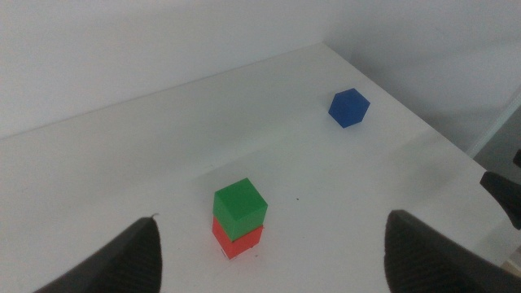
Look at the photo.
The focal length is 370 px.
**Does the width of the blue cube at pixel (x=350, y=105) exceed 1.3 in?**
yes

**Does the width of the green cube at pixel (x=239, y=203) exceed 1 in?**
yes

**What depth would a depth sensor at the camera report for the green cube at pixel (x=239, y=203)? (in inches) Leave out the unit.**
17.7

